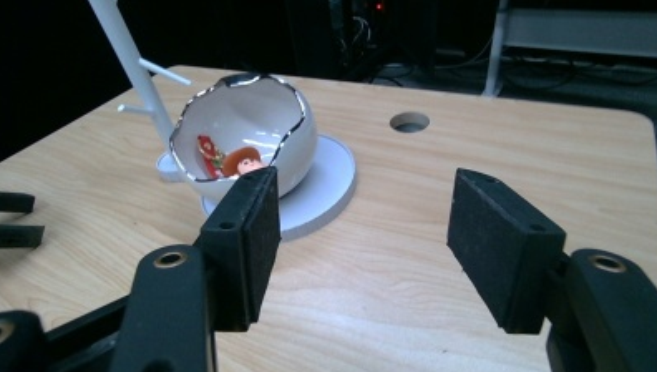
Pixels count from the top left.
**How much distance separates the camera from point (647, 105)?
A) 143.4 centimeters
B) 284.2 centimeters
C) 563.5 centimeters**
A

**What distance separates point (55, 195) from the camera?
A) 84.4 centimeters
B) 156.2 centimeters
C) 24.6 centimeters
D) 45.6 centimeters**
D

**Please compute the straight-line distance between point (53, 286) and point (161, 133).
A) 34.5 centimeters
B) 65.2 centimeters
C) 18.3 centimeters
D) 123.2 centimeters**
C

**Where along the depth axis is point (634, 27), counting from the camera?
A) 125.1 centimeters
B) 68.9 centimeters
C) 227.0 centimeters
D) 37.9 centimeters**
A

**what is distance between point (88, 230) and point (55, 195)
A) 10.9 centimeters
B) 70.6 centimeters
C) 20.3 centimeters
D) 37.9 centimeters**
A

**In this picture, how far from the camera is point (206, 161)?
A) 58.9 centimeters
B) 37.0 centimeters**
B

